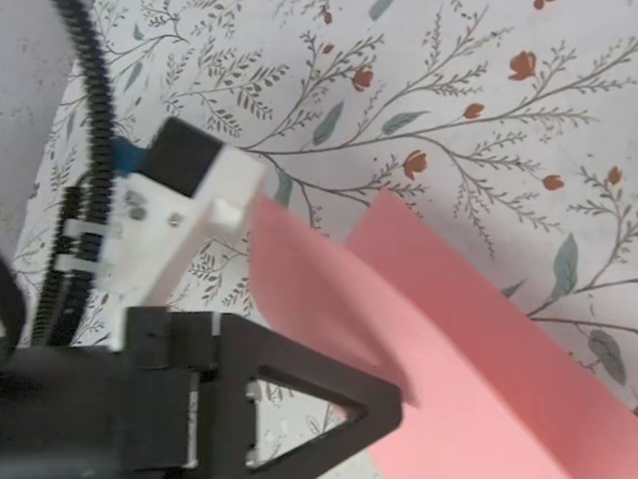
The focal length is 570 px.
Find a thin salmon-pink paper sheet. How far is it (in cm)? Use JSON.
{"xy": [517, 452], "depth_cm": 20.3}
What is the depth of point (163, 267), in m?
0.223
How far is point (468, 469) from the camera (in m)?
0.224
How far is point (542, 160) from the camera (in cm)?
27.6
